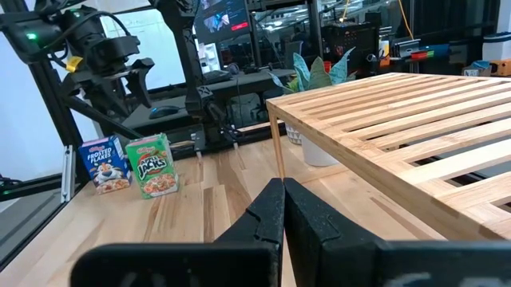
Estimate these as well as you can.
Horizontal centring check: should the green cereal box seen at (148, 150) move left or right, with the camera held still?
right
What displacement of the green cereal box seen at (148, 150), in camera-frame left/right, up/down and forward/back, would make it coincide with the blue cereal box seen at (101, 152)? (Unit: inches)
5 left, then 0 down, then 3 forward
Does the green cereal box seen at (148, 150) measure narrower than 5.1 inches?
Yep.
